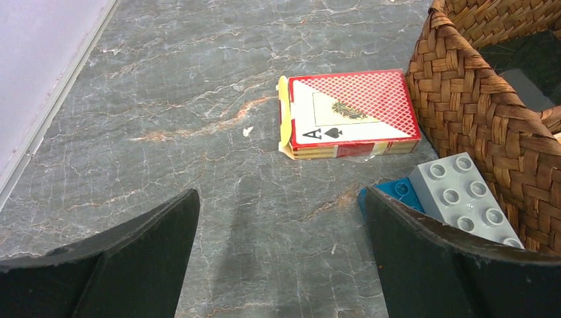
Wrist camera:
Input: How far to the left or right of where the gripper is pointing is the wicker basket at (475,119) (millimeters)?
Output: 111 millimeters right
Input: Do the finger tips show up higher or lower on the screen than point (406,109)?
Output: lower
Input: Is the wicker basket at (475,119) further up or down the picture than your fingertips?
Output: up
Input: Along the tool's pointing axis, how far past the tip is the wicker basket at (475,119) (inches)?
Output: 1.5 inches
